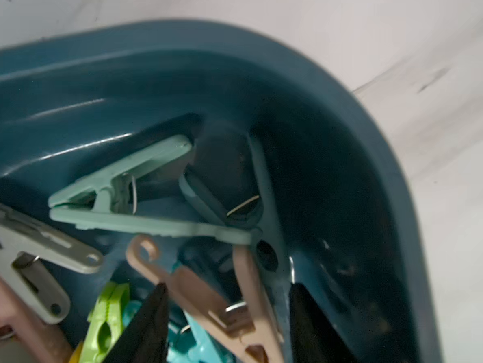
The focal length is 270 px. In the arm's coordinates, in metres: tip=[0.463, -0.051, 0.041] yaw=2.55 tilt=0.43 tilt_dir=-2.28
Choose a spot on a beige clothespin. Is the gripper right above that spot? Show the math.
Beige clothespin: pixel (205, 298)
Going straight down, the gripper lands at: (227, 275)
Error right in the picture ≈ -0.009 m
Error up in the picture ≈ -0.003 m
Picture right, in the arm's axes = (cos(yaw), sin(yaw)) = (cos(2.55), sin(2.55)) = (-0.830, 0.558)
Picture up, in the arm's axes = (-sin(yaw), cos(yaw)) = (-0.558, -0.830)
Move = error right × picture right + error up × picture up = -0.009 × (-0.830, 0.558) + (-0.003) × (-0.558, -0.830) = (0.009, -0.003) m
New position = tip + move = (0.463, -0.051) + (0.009, -0.003) = (0.472, -0.054) m
Distance to move = √(0.009² + (-0.003)²) = 0.009 m
Lined up (within 0.02 m)? 0.009 < 0.02, so yes
